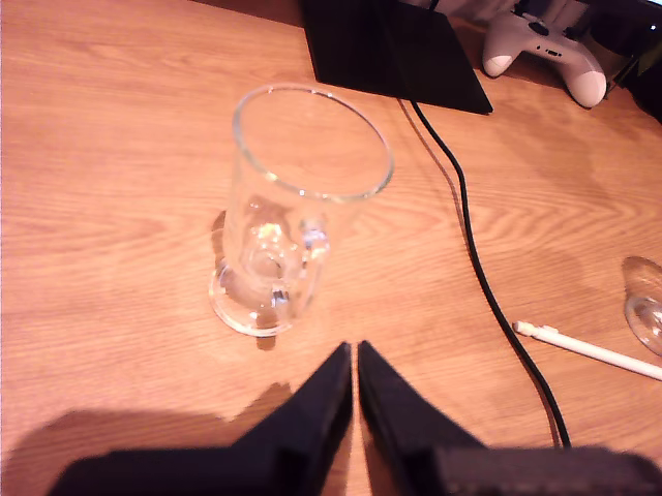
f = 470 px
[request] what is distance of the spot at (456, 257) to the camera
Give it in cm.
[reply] Around 33.5 cm.
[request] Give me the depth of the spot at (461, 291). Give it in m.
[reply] Around 0.316 m.
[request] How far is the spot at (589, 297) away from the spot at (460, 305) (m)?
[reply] Around 0.119 m.
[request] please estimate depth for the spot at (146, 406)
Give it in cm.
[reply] Around 21.0 cm.
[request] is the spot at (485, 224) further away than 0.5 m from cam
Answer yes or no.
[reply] No.
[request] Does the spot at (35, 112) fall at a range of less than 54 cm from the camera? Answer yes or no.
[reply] Yes.
